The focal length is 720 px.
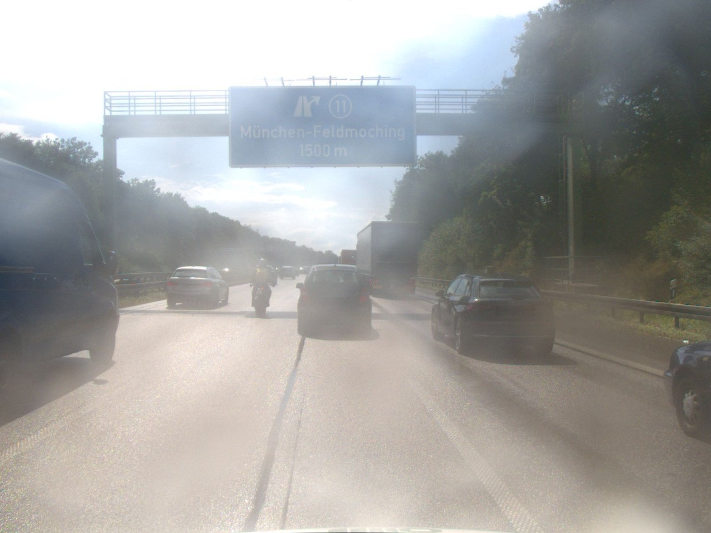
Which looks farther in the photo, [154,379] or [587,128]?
[587,128]

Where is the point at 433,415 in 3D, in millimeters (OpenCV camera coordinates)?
(811, 1478, 7488)

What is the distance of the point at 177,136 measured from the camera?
101 feet

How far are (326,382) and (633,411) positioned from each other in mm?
3905

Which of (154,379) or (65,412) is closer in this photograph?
(65,412)

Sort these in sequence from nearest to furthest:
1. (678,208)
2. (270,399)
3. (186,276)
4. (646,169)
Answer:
(270,399) → (186,276) → (678,208) → (646,169)

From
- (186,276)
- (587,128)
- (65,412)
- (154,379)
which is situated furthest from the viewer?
(587,128)

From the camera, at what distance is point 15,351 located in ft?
25.7

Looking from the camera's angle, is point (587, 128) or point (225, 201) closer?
point (225, 201)

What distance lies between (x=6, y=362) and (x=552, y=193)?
119 feet

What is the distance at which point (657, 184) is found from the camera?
33111 mm

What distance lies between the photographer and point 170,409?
7.77 m

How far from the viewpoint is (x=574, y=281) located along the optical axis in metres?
31.1

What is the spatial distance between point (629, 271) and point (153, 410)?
984 inches

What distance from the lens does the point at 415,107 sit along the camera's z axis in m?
30.8

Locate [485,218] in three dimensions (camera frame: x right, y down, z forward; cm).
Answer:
(1132, -397, 6247)

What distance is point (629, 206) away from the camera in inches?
1413

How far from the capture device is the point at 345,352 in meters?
13.4

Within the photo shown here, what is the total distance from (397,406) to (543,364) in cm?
461

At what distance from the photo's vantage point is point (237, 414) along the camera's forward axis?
7593 millimetres

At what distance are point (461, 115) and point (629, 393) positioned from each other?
23210 mm

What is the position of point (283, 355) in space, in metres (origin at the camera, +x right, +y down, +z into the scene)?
(-1.27, 1.48, 12.56)

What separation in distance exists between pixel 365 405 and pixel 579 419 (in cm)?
226
